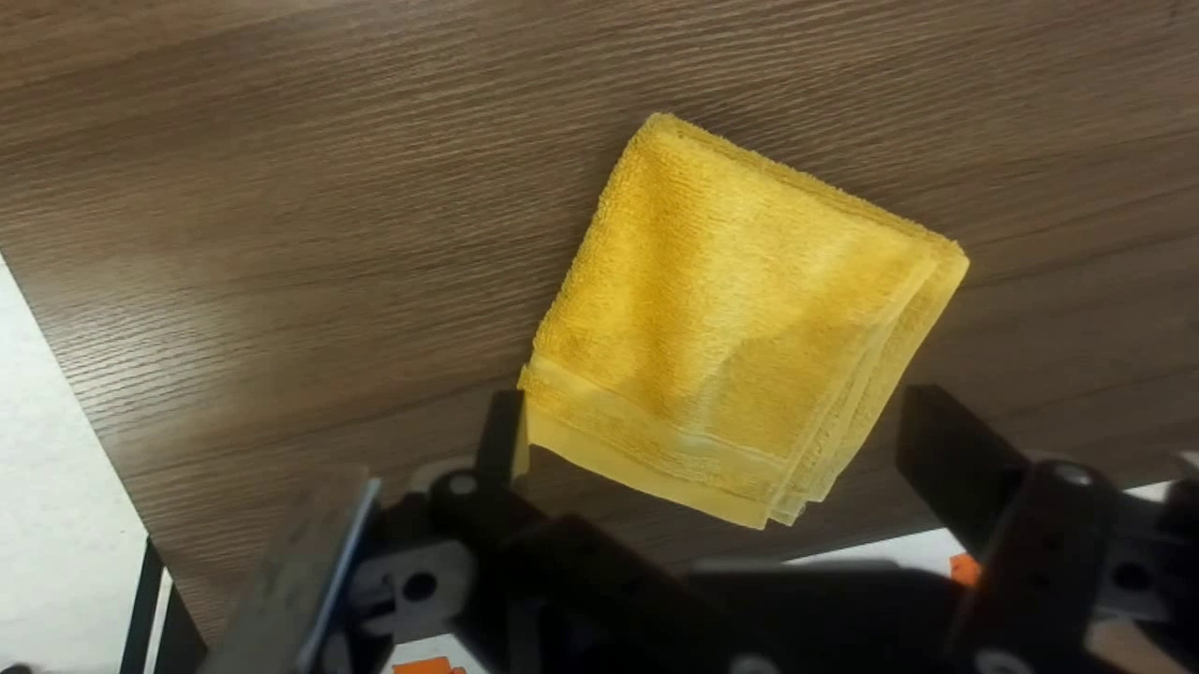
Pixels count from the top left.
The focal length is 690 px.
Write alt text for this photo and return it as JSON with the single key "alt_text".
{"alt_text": "A folded yellow towel on a brown wood-grain surface, seen from above with dark gripper fingers in the foreground."}

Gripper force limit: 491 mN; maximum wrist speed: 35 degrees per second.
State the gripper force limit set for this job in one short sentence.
The gripper force limit is 491 mN.

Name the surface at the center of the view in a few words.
Brown wood-grain surface

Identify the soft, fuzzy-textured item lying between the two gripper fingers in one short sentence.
It is a folded yellow towel.

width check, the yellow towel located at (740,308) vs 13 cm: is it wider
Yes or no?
yes

